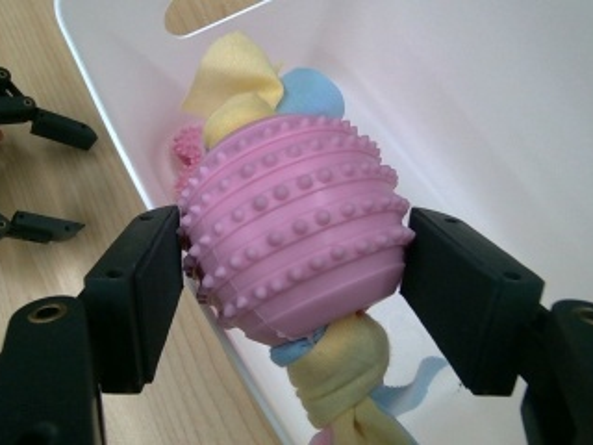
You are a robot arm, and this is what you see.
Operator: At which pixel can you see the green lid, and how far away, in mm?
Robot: I don't see a green lid.
Operator: At which pixel can you see the pink knobbly ball, and how far away, in mm?
Robot: (295, 241), 82 mm
Operator: So how far away from us is the white bin at (462, 84) in this picture?
Robot: 231 mm
Operator: Which is closer to where the photo was taken from, the spot at pixel (332, 247) or the spot at pixel (391, 73)?
Robot: the spot at pixel (332, 247)
Operator: Is the spot at pixel (347, 71) less than 700 mm out from the lens? Yes or no?
Robot: yes
